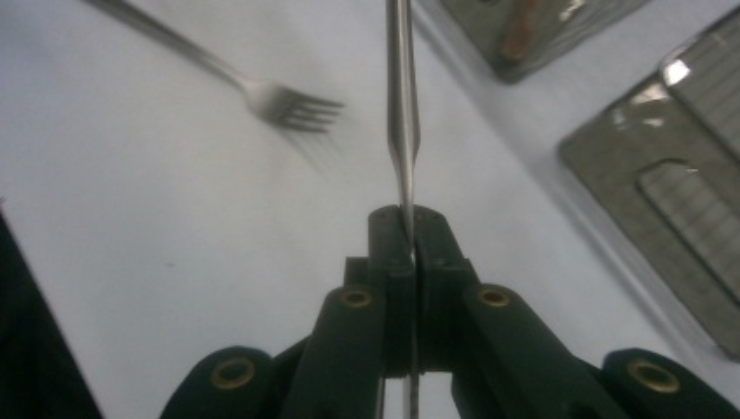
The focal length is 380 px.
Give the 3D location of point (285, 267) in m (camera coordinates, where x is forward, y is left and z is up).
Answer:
(0.192, 0.043, -0.030)

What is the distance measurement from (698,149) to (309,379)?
173mm

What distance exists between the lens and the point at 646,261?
0.677 ft

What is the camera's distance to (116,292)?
0.18m

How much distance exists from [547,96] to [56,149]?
0.897 ft

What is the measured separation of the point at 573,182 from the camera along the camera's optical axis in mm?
216

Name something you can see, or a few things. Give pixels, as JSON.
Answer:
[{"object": "slim metal utensil", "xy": [402, 86]}]

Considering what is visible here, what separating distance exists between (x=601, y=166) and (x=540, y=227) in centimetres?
4.4

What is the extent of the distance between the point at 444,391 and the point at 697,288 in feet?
0.45

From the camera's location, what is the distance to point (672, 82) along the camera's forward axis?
0.14 meters

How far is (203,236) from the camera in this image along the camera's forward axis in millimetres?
192

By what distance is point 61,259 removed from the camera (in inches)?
7.24

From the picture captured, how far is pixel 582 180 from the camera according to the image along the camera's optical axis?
0.21 m

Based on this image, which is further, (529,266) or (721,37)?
(529,266)

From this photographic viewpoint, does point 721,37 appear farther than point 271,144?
No

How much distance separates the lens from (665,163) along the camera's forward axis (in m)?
0.16

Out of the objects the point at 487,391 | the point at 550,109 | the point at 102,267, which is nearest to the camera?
the point at 487,391

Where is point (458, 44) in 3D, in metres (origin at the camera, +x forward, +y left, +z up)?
(0.230, -0.054, 0.100)
